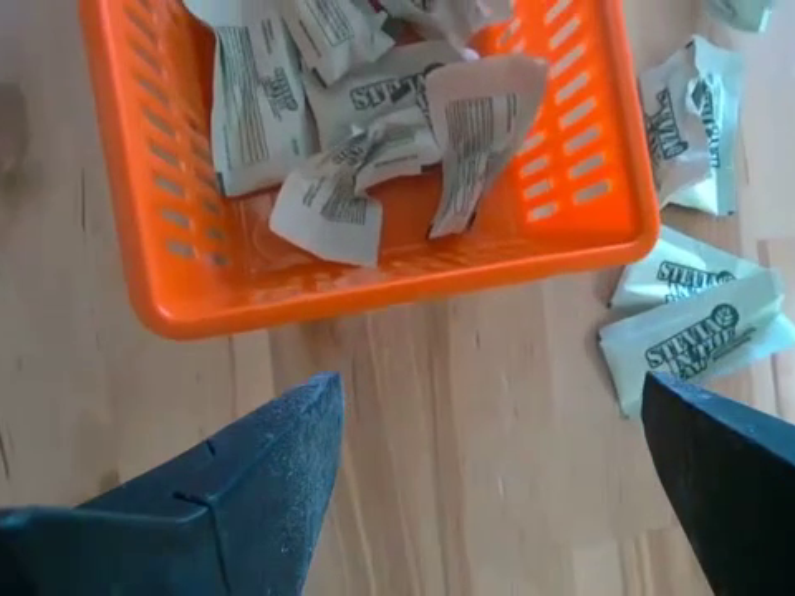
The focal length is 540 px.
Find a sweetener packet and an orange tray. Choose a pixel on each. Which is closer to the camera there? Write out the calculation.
Sweetener packet: at (684, 267), depth ≈ 18.8 cm
Orange tray: at (221, 280), depth ≈ 13.8 cm
Depths: 13.8 < 18.8
Closer to the camera: orange tray
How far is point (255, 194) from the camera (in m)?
0.16
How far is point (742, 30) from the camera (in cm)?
20.3
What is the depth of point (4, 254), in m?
0.14
